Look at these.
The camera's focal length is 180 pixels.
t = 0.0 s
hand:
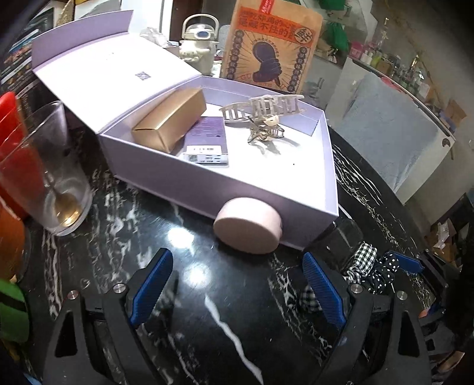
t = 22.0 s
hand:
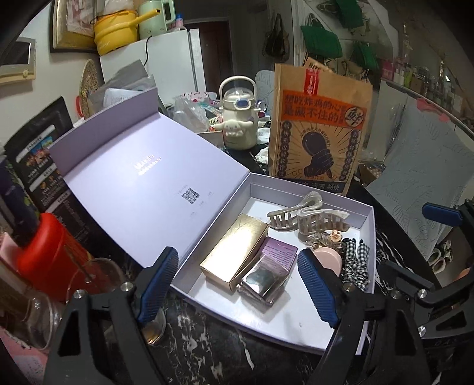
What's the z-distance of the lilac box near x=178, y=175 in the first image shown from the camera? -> It's roughly 13.8 cm from the lens.
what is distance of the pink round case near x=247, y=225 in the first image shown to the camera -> Around 11.7 cm.
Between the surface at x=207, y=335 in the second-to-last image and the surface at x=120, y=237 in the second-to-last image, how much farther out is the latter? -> Approximately 3.3 cm.
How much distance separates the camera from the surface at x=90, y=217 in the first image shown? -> Maybe 14.0 cm.
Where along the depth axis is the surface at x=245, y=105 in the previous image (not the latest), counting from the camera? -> The camera is 23.7 cm from the surface at x=245, y=105 in the previous image (not the latest).
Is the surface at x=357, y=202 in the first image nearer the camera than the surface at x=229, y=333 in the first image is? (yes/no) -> no
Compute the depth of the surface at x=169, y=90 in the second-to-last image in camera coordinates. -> Maybe 20.6 cm.
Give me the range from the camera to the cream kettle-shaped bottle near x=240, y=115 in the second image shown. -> It's roughly 39.8 cm from the lens.
